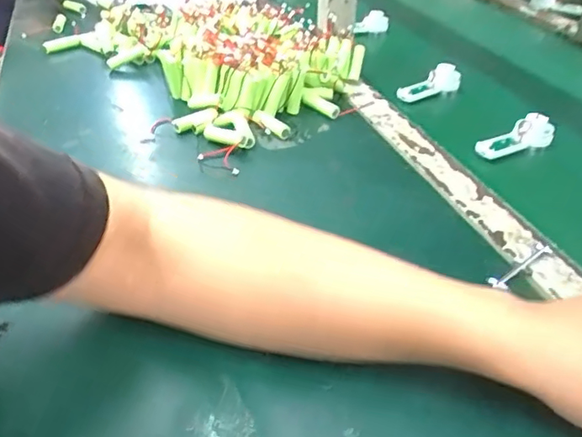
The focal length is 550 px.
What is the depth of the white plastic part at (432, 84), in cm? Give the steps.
Opposite edges: (396, 92), (461, 76)
Actual span ~ 8.6 cm
Span in the image = sqrt((461 - 396)**2 + (92 - 76)**2) = 67 px
Depth = focal length * actual span / span in the image = 550 * 8.6 / 67 = 70.6 cm
